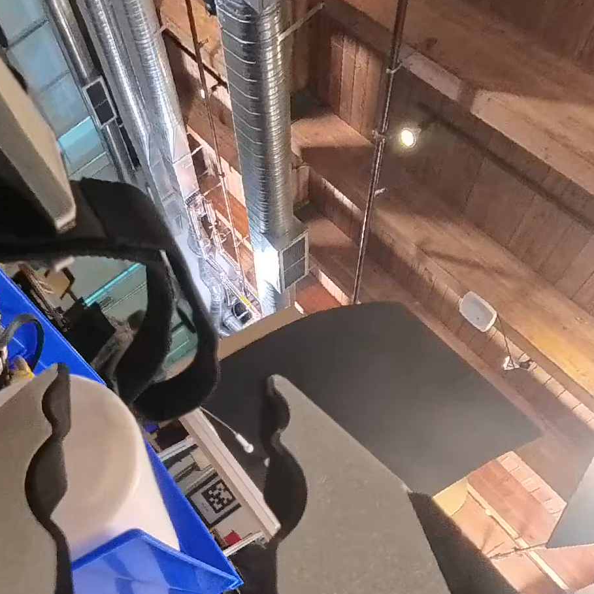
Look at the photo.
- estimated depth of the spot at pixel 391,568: 7.6 centimetres
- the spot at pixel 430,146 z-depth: 411.5 centimetres
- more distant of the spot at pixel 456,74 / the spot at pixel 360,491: the spot at pixel 456,74
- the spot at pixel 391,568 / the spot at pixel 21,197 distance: 10.6 centimetres
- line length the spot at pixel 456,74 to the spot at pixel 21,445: 325.4 centimetres
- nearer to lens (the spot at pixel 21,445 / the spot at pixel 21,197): the spot at pixel 21,445
